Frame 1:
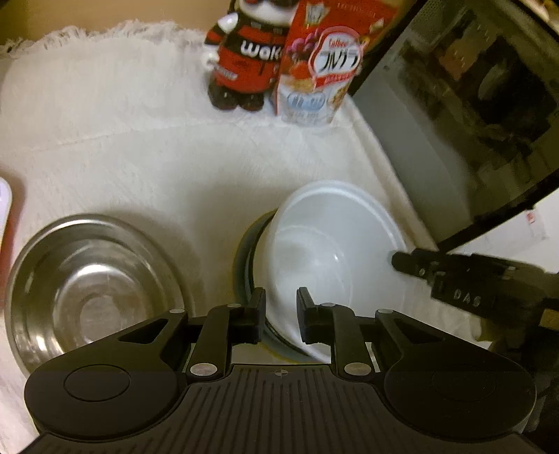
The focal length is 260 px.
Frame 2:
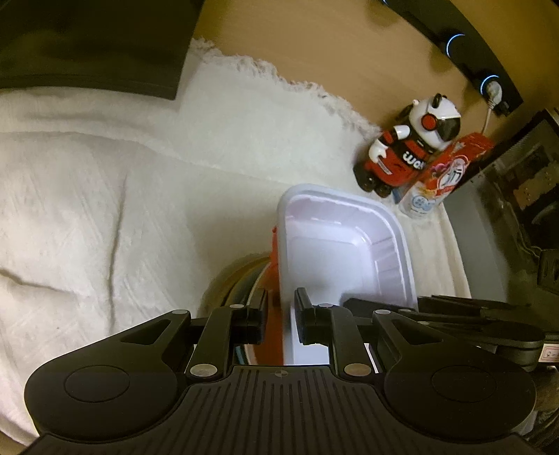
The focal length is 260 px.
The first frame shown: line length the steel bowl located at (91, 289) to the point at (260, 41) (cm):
34.4
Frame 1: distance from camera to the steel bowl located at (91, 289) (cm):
20.1
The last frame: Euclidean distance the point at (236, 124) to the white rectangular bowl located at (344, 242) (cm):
25.6
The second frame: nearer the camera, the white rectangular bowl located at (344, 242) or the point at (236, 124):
white rectangular bowl located at (344, 242)
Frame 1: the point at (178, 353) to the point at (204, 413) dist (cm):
3.5
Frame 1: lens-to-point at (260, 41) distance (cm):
26.7
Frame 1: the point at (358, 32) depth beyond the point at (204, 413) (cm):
26.3
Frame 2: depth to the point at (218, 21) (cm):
28.5
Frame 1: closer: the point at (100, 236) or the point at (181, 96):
point at (100, 236)
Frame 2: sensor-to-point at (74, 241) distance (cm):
20.7
